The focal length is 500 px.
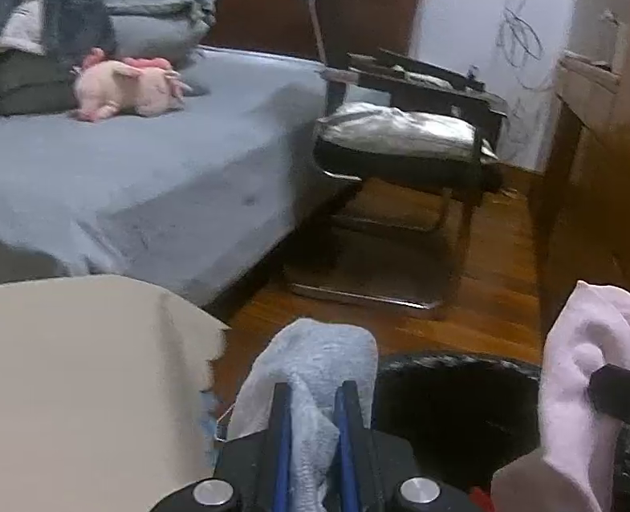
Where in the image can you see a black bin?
(442, 406)

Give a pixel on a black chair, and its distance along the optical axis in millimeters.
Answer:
(410, 141), 1159 millimeters

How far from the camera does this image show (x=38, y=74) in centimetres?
120.3

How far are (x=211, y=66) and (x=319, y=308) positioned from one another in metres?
1.190

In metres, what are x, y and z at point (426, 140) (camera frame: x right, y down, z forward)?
(0.271, -0.280, 1.154)

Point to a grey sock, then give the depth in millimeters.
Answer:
[314,366], 115 millimeters

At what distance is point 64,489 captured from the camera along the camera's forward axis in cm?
25.8

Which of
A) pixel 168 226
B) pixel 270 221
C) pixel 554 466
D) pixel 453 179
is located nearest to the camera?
pixel 554 466

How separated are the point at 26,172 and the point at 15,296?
483 mm

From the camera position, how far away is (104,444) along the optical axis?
0.974 feet

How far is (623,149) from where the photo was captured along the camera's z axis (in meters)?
0.941

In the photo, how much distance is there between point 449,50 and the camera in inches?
86.90

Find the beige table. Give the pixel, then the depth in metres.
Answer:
(33,366), 0.346 metres

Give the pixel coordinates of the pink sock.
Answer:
(587, 374)

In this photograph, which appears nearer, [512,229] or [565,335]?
[565,335]

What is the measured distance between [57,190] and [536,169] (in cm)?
219.4

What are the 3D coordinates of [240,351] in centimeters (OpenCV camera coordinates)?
(-17.7, 22.5, 114.5)

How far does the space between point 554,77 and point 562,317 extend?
2.321 m

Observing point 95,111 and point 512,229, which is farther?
point 512,229

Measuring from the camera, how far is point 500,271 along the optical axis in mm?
1647

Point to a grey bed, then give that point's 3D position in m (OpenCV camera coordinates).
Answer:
(89,173), at (-0.396, -0.147, 0.794)

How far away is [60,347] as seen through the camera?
0.369 m

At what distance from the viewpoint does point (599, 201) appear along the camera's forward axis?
1.063 meters
